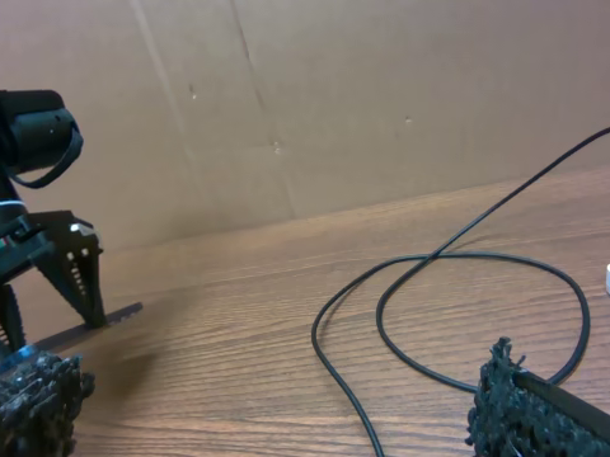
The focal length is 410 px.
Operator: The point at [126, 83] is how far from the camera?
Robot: 613 millimeters from the camera.
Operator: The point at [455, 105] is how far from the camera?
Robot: 555 millimeters from the camera.
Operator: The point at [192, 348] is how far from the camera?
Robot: 430 millimeters from the camera.
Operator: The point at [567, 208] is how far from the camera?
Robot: 483 millimeters from the camera.
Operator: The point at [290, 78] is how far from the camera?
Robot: 573 millimeters from the camera.
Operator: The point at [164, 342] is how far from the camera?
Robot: 453 millimeters from the camera.
